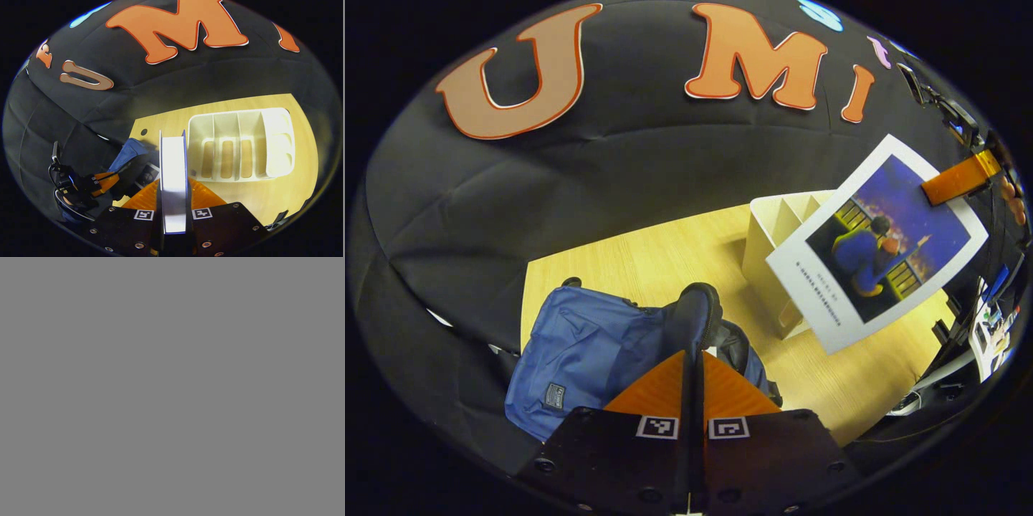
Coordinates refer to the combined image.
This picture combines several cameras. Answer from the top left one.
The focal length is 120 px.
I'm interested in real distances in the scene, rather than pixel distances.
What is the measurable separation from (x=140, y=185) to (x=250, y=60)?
2.639 feet

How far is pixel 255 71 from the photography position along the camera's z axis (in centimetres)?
31.3

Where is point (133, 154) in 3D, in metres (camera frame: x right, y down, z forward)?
(-0.195, 0.148, 0.553)

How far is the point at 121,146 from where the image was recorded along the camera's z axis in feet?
3.768

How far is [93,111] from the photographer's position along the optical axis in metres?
0.686

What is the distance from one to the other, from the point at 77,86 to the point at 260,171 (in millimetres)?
979

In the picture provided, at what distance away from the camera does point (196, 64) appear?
34.5 centimetres

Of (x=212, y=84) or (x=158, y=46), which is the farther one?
(x=212, y=84)

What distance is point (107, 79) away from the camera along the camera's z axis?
0.385 m

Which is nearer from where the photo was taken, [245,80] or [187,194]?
[187,194]

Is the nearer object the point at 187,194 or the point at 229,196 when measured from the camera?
the point at 187,194

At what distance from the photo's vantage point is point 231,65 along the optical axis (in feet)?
1.039

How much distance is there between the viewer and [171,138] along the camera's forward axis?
0.155 metres

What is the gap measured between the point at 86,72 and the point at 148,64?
0.248m

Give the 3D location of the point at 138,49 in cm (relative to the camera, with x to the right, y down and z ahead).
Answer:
(-10.7, -29.5, 27.6)

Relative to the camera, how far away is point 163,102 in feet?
2.057

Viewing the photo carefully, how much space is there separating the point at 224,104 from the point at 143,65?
458 millimetres
